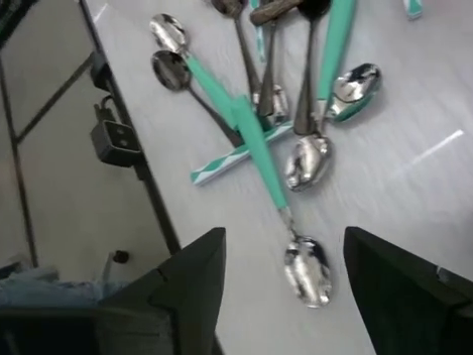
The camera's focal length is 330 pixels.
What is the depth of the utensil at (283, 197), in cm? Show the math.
Actual size ≈ 16.6 cm
Endpoints: (259, 123), (319, 307)
Size in pixels = √((319 − 259)² + (307 − 123)²) = 194 px
Depth = focal length × actual size / size in pixels = 330 × 16.6 / 194 = 28.2 cm
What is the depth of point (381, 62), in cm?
27.5
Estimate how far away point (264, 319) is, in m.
0.292
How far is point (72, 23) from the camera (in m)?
2.102
